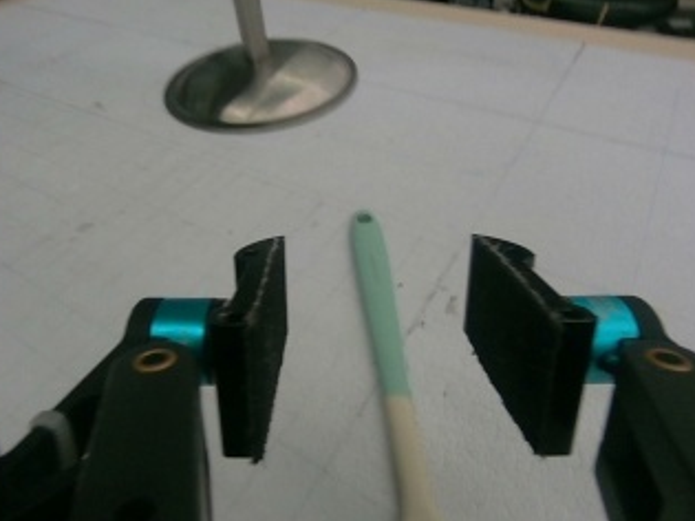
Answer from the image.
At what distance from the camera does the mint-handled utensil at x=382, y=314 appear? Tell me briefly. Estimated at 20.8 cm.
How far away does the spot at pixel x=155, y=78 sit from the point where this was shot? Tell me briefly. About 38.0 cm.
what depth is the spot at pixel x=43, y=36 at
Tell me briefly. Its depth is about 45.6 cm.
